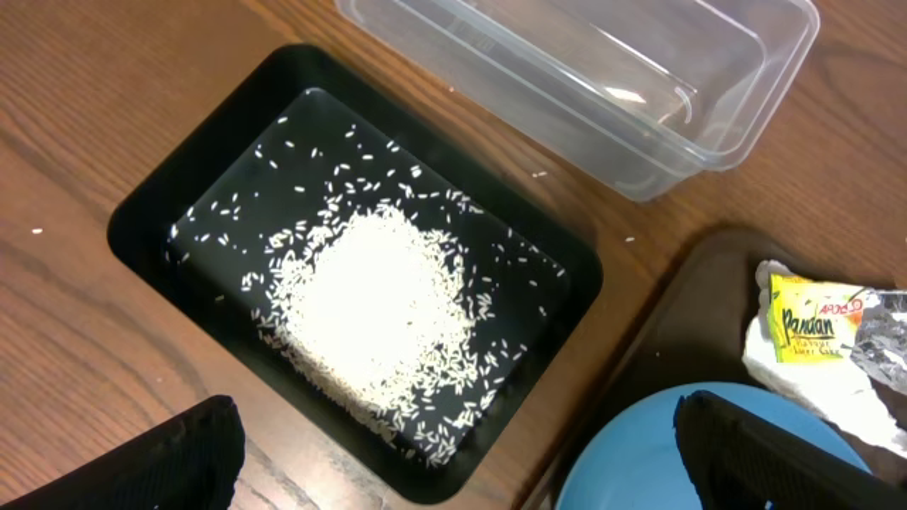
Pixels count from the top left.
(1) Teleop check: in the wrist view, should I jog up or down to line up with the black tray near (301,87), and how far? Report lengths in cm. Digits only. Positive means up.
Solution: 3.5
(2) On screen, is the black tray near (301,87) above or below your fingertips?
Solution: above
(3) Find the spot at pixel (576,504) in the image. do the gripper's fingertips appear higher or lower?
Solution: higher
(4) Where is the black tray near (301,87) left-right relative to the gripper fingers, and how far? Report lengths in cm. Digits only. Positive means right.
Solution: -11.7
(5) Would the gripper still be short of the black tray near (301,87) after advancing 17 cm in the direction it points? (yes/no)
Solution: yes
